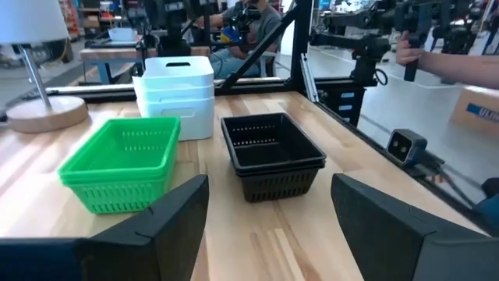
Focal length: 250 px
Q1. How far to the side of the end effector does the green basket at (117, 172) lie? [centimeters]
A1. My estimate is 15.5 cm left.

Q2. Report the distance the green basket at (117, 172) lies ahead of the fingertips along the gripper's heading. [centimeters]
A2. It's 14.7 cm.

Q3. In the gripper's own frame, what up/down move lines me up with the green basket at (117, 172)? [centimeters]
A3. You'd move 6.8 cm down.

